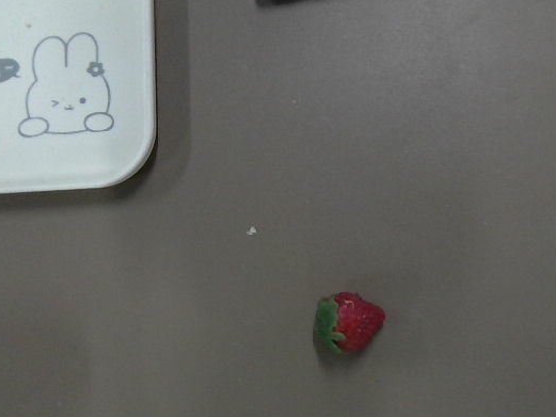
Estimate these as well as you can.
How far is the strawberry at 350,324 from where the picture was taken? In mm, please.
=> Somewhere near 249 mm.
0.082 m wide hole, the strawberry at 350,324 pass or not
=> yep
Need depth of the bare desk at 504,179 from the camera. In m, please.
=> About 0.279 m from the camera.
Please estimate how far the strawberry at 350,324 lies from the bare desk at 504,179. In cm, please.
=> Around 12.0 cm, point to point.
